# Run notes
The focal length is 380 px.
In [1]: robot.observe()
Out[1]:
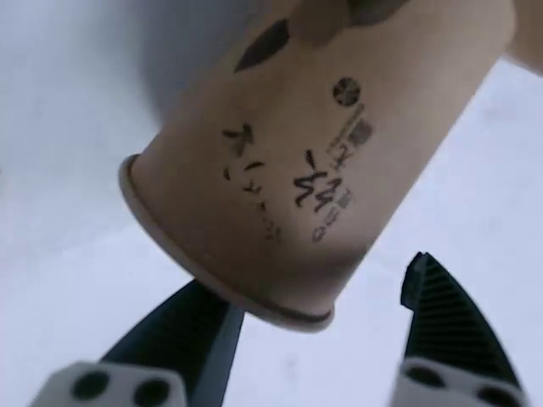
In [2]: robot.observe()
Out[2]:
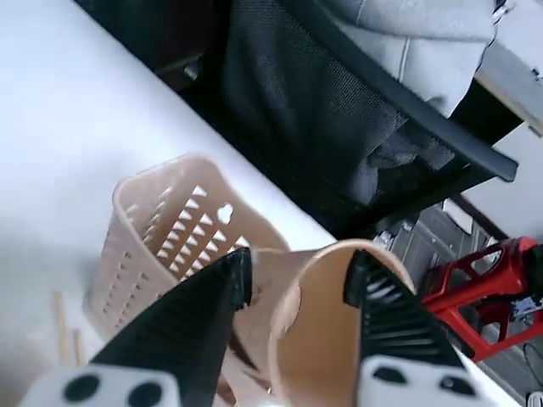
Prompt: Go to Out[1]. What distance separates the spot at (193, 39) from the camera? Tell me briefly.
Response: About 0.120 metres from the camera.

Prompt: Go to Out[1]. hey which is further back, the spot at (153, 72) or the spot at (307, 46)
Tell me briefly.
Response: I'd go with the spot at (153, 72).

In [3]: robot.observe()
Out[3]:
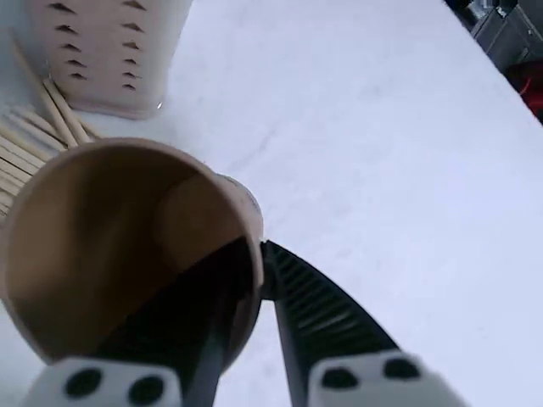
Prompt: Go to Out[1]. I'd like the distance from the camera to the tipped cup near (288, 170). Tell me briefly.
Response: It's roughly 0.090 metres from the lens.

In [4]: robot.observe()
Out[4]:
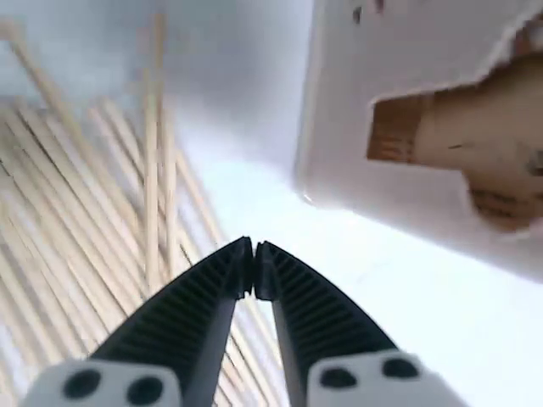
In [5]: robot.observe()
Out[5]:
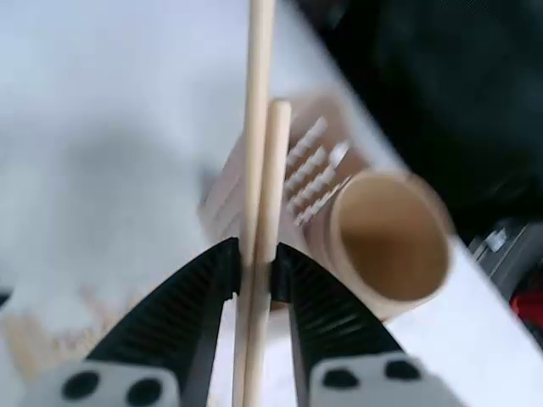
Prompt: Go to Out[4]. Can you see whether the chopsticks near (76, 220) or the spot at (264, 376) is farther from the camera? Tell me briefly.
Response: The spot at (264, 376) is the farther one.

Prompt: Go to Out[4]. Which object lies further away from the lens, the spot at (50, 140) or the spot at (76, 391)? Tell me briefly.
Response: The spot at (50, 140), by depth.

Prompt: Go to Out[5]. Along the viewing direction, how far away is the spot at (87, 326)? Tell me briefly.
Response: 0.304 metres from the camera.

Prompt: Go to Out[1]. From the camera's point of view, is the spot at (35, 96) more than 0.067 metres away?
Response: yes

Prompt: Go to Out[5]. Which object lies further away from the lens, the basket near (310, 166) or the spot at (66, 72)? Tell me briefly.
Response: The spot at (66, 72).

